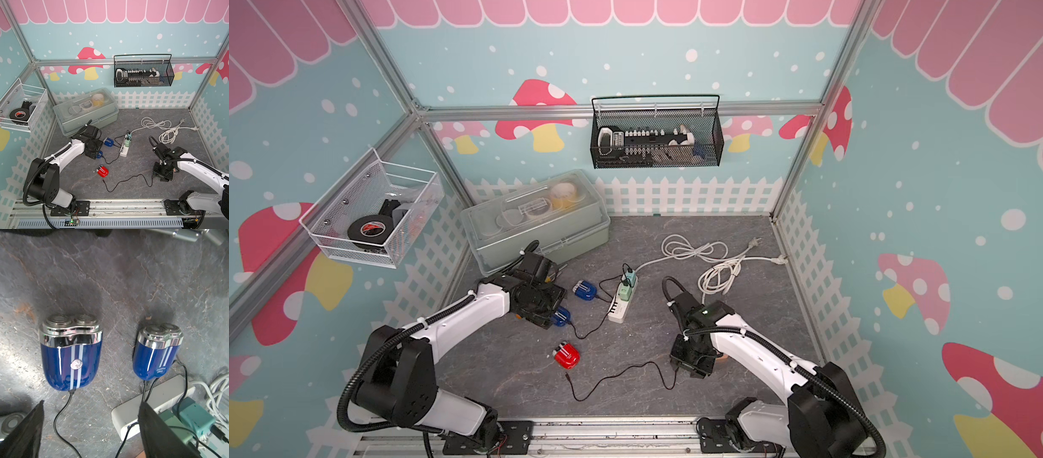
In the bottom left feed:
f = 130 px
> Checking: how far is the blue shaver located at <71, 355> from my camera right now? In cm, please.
10 centimeters
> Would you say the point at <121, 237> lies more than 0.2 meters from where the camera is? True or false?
false
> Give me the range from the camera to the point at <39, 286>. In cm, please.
9 centimeters
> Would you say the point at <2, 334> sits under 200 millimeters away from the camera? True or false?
true
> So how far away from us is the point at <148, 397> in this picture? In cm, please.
24 centimeters
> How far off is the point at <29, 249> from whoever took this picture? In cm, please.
8 centimeters
